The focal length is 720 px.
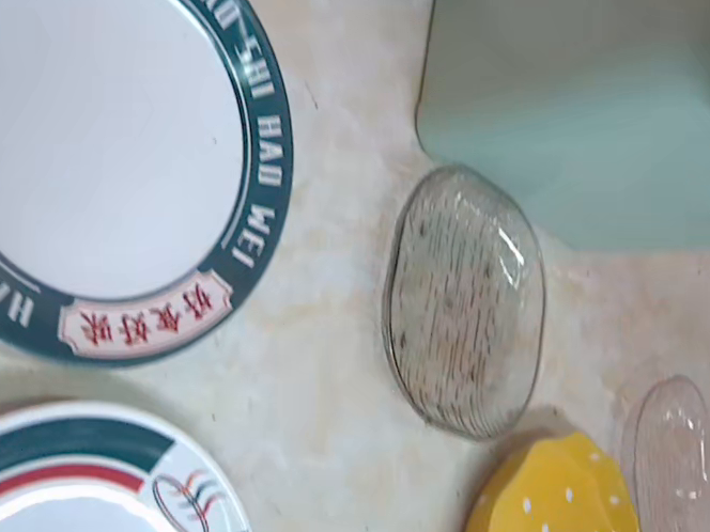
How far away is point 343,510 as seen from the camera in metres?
0.376

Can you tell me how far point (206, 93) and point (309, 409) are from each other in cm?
15.4

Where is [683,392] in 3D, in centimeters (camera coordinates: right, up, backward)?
(28.3, -10.1, -65.9)

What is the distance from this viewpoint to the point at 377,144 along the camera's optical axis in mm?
411

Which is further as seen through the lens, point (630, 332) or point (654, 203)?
point (630, 332)

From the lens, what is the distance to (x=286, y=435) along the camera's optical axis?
13.90 inches

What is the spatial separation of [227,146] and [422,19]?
18.2 cm

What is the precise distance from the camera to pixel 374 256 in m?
0.403

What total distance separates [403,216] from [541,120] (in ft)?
0.300

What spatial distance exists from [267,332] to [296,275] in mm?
33

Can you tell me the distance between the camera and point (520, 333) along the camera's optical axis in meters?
0.491

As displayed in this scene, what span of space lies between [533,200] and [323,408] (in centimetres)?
20.0

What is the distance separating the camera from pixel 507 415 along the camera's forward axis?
1.555ft

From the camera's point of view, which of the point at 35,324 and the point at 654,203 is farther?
the point at 654,203

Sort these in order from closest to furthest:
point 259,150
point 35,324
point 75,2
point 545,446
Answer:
1. point 35,324
2. point 75,2
3. point 259,150
4. point 545,446

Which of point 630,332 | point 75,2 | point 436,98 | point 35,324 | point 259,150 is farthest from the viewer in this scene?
point 630,332

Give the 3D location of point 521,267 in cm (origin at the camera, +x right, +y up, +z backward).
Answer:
(11.0, 0.0, -49.7)

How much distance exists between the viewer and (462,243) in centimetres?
45.8

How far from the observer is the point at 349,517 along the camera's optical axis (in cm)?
37.9

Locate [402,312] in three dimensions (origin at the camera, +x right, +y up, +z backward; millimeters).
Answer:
(25, -24, -414)

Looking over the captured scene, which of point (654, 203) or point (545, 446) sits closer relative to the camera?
point (654, 203)

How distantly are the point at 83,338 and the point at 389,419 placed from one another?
7.43 inches

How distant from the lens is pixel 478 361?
0.457 meters
